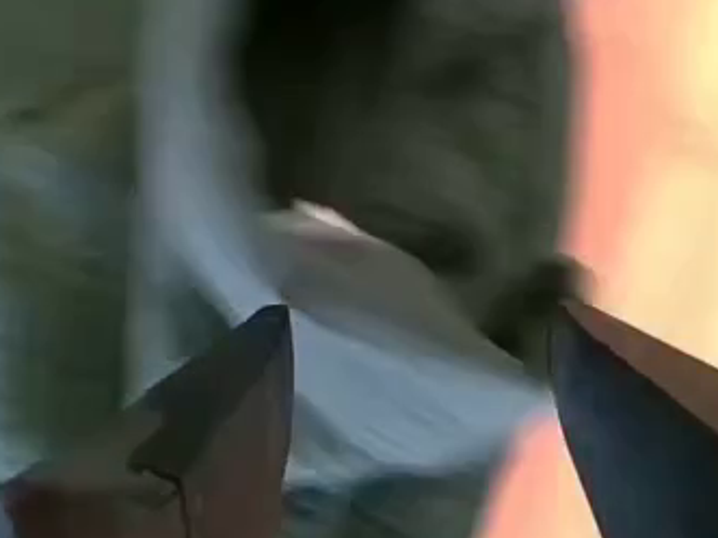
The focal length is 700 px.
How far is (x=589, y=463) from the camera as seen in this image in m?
0.094

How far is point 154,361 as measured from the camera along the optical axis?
0.177m

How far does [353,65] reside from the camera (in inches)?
7.87

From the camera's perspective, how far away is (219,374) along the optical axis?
0.261 feet

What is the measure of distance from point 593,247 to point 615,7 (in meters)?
0.086

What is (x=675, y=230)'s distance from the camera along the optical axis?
22.6 centimetres

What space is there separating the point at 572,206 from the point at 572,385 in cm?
13.2

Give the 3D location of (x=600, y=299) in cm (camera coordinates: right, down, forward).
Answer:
(7.4, 0.9, 21.8)

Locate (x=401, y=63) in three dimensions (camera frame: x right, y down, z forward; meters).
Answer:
(0.012, -0.059, 0.200)

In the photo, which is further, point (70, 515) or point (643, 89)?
point (643, 89)

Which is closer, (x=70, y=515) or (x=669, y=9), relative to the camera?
(x=70, y=515)

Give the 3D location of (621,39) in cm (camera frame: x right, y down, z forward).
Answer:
(8.9, -7.8, 23.5)

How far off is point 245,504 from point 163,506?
26 mm

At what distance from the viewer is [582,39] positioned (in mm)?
233

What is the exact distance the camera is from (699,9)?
24.2 cm

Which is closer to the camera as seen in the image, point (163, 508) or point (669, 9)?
point (163, 508)

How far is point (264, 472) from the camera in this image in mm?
89

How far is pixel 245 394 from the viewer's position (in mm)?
78

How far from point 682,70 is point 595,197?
0.059 meters

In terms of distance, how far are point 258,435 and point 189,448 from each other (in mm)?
22

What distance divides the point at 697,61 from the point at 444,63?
100mm
